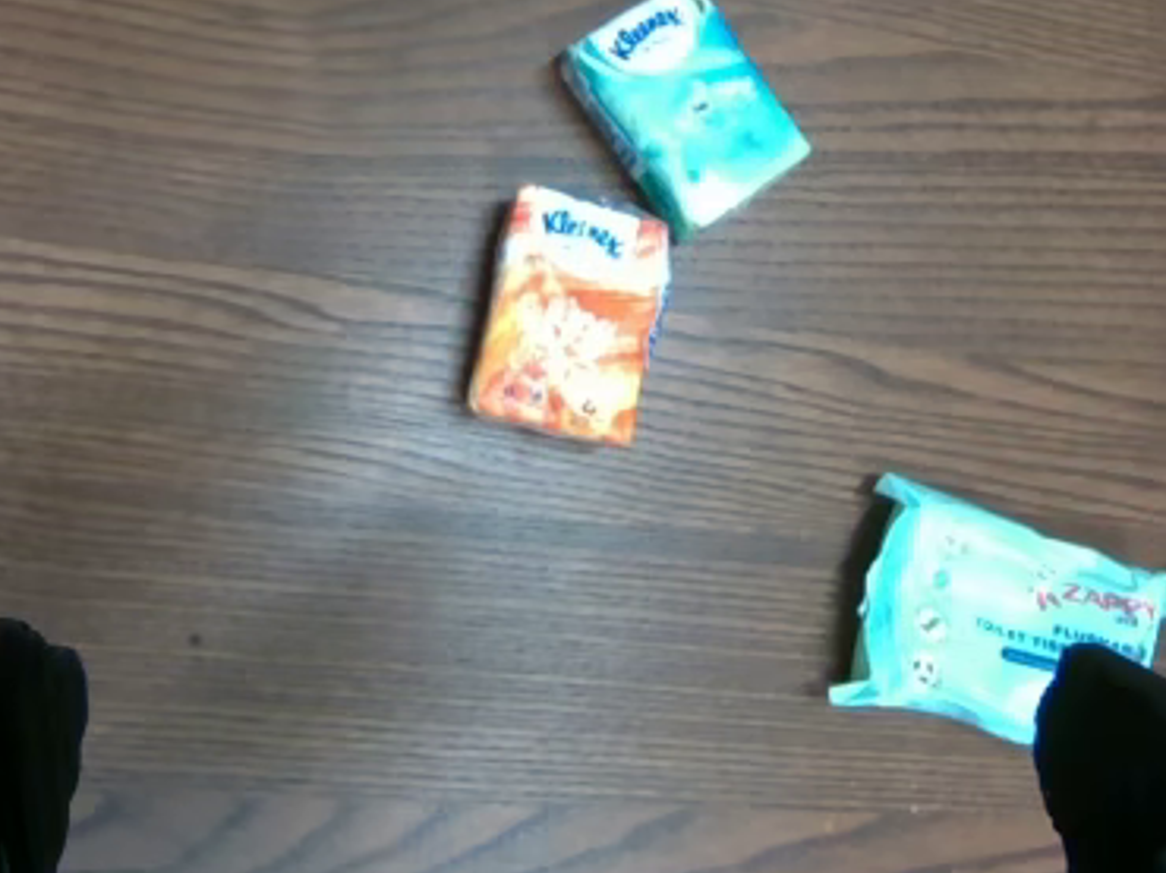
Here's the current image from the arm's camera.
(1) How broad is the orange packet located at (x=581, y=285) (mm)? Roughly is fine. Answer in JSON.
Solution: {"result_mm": 52}
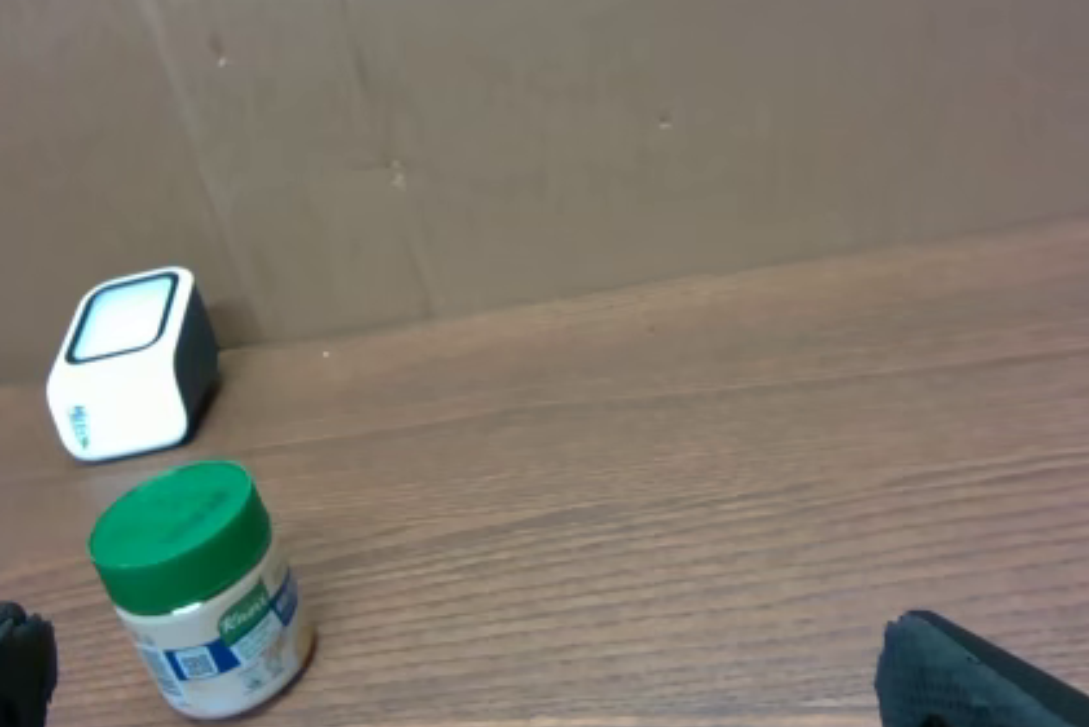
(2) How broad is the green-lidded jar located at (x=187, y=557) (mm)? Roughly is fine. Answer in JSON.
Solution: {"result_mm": 62}
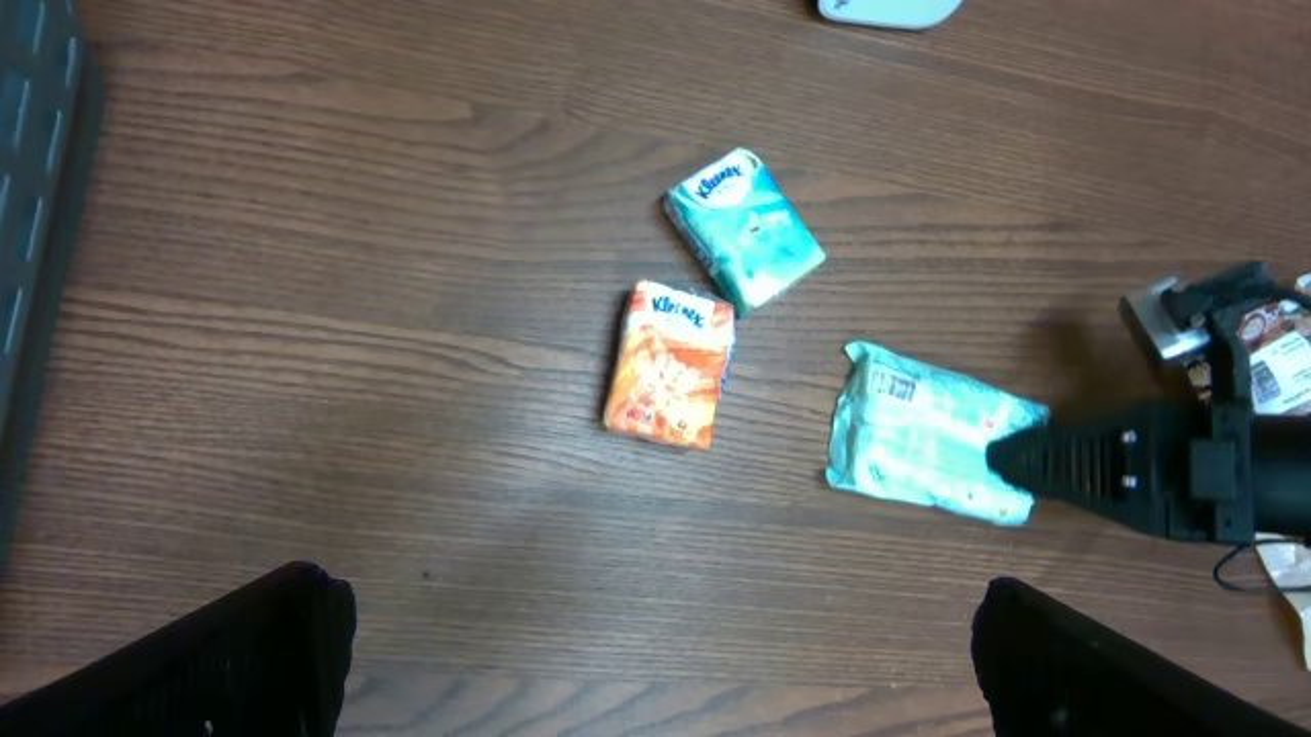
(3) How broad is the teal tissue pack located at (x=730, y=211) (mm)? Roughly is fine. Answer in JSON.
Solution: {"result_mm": 55}
